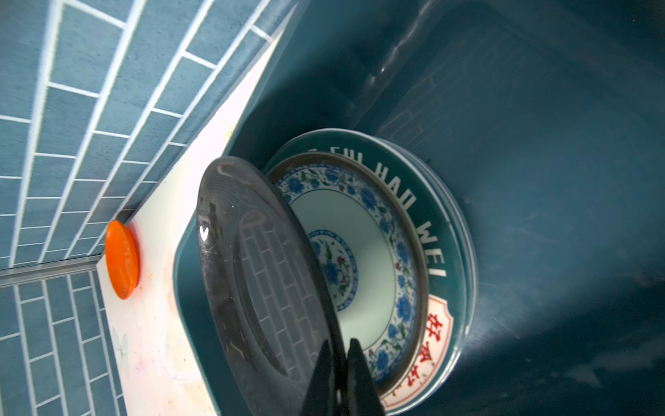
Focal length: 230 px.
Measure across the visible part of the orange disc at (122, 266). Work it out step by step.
Real size ≈ 14.6 cm
Edge pixels: (117, 220), (127, 297)
Size in pixels = √((127 - 117)² + (297 - 220)²) = 78 px
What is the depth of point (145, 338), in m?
0.474
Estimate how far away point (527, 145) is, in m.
0.133
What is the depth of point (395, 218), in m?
0.122
